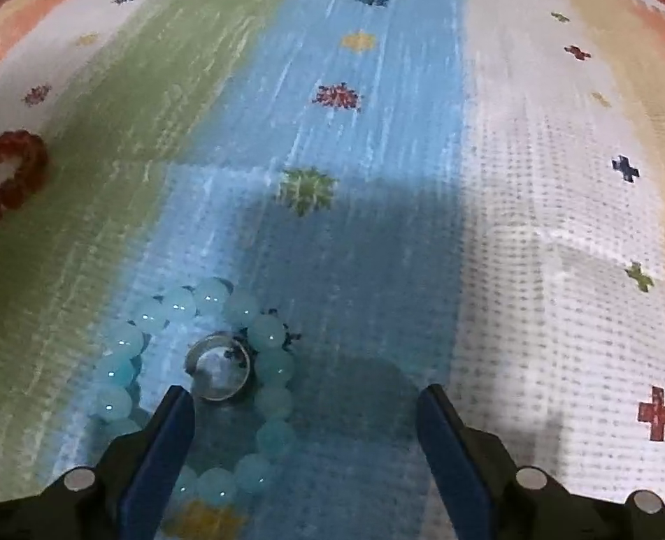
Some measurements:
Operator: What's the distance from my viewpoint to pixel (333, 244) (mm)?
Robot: 148 mm.
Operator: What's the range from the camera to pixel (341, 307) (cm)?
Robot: The depth is 13.7 cm.
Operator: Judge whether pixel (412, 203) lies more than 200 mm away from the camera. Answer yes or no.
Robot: No.
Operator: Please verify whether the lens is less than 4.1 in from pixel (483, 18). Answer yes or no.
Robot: No.
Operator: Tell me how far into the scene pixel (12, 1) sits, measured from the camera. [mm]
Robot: Close to 329 mm.
